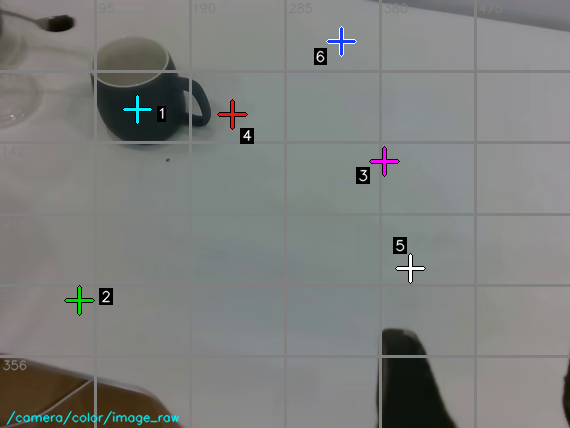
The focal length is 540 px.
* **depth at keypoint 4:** 62 centimeters
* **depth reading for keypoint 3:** 58 centimeters
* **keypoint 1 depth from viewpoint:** 55 centimeters
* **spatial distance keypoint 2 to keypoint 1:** 20 centimeters
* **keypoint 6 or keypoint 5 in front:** keypoint 5
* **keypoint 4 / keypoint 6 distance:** 17 centimeters
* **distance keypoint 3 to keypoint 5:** 13 centimeters
